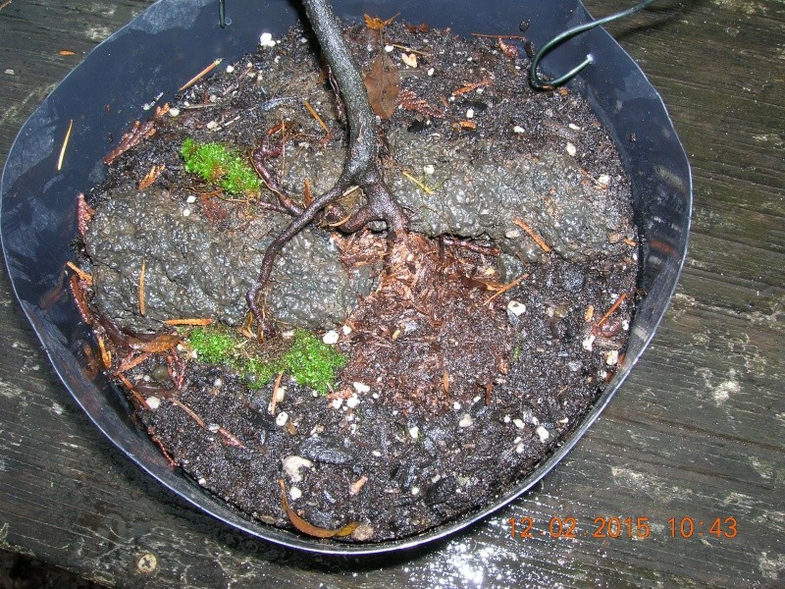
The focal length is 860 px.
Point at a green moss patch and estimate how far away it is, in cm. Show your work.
Pixel: (269, 359)
Edge pixels: (188, 344), (341, 367)
Apparent span = √((341 − 188)² + (367 − 344)²) = 155 px
Real span ≈ 7.1 cm
Depth = focal length × real span / apparent span = 860 × 7.1 / 155 = 39.4 cm
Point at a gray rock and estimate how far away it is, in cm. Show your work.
Pixel: (490, 196)
Edge pixels: (292, 152), (631, 226)
Apparent span = √((631 − 292)² + (226 − 152)²) = 347 px
Real span ≈ 16.4 cm
Depth = focal length × real span / apparent span = 860 × 16.4 / 347 = 40.6 cm
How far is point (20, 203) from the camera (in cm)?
37.7
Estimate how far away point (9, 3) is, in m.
0.482
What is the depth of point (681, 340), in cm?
42.3
